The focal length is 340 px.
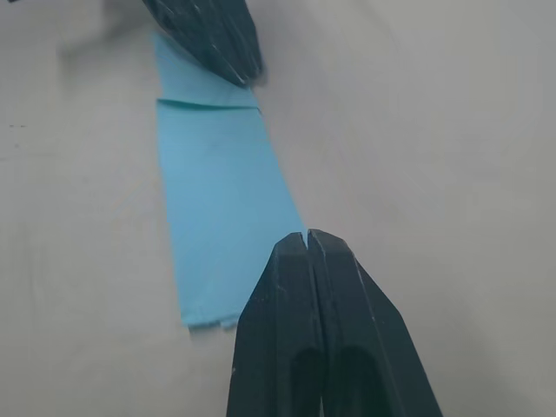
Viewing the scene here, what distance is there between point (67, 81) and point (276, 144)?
0.12 m

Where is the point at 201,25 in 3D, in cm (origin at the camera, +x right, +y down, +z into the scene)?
(-3.2, -7.5, 14.0)

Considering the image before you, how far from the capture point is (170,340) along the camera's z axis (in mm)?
100

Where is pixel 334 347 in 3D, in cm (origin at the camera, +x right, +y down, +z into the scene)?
(1.0, 2.5, 6.0)

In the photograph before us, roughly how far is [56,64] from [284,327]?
192 millimetres

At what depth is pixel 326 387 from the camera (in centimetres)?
6.1

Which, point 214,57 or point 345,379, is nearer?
point 345,379

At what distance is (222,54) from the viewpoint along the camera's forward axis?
0.472 ft

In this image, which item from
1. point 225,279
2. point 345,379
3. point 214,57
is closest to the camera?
point 345,379

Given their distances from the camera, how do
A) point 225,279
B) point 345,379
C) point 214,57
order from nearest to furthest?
point 345,379 < point 225,279 < point 214,57

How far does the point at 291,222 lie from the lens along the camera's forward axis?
11.5cm

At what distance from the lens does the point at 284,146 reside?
13.7 centimetres

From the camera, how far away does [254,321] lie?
64 mm

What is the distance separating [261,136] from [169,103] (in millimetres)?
45

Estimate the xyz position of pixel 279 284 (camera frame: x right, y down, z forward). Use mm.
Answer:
(0, 15, 66)

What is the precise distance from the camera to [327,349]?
0.198 feet

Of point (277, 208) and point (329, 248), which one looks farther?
point (277, 208)

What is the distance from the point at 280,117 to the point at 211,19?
0.161 ft

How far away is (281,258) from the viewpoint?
73mm

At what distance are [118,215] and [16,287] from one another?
0.04 metres

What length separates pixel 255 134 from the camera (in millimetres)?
138
